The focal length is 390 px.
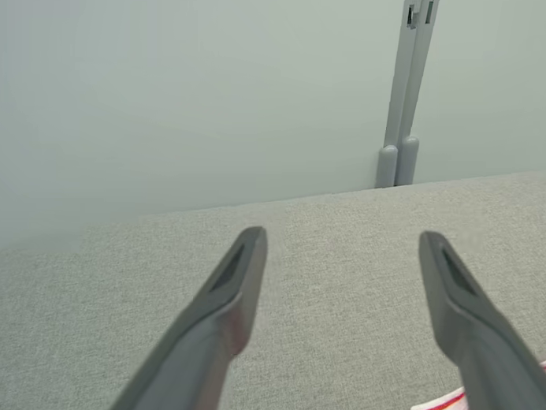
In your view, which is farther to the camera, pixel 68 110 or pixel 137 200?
pixel 137 200

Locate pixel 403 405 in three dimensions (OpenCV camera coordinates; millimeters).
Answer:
(91, 142, 255)

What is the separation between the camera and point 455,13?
584mm

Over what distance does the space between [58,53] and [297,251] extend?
43.1 cm

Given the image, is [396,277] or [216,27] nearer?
[396,277]

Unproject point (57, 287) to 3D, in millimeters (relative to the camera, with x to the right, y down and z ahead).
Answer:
(-193, 75, 369)

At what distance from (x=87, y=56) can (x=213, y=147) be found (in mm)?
214

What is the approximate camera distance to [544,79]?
678 millimetres

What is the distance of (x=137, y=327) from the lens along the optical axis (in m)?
0.325

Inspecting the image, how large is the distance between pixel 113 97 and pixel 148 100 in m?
0.047

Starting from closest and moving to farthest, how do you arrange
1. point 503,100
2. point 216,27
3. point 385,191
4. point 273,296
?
point 273,296 → point 385,191 → point 216,27 → point 503,100

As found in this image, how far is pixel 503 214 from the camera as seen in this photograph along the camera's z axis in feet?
1.302

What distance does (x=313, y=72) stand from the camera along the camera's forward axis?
61.0cm

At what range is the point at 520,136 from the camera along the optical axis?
75.9cm

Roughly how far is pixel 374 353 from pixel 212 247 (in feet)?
0.610

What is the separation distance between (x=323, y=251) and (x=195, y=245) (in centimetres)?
12.7

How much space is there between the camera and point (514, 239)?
1.195 feet

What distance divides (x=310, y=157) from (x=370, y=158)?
0.121 m

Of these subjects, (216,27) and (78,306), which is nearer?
(78,306)

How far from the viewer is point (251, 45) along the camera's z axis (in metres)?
0.575

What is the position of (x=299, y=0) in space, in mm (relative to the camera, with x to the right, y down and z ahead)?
(36, -284, 543)

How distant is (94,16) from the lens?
0.530 metres

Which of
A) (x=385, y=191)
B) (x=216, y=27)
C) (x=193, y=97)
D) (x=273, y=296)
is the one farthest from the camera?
(x=193, y=97)
